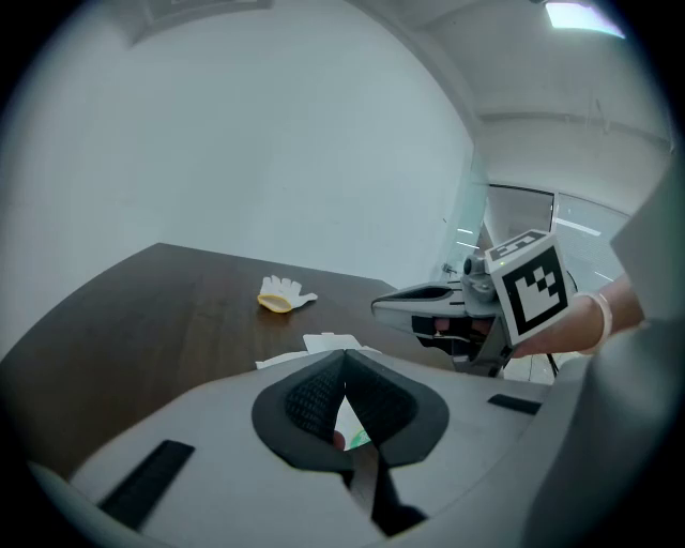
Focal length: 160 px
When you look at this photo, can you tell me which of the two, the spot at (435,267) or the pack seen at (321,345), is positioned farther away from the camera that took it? the spot at (435,267)
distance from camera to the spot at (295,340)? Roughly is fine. 28 centimeters
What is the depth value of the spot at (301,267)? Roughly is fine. 80 centimeters
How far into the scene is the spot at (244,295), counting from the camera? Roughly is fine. 36 centimeters
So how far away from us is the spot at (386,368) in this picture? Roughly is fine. 8 centimeters
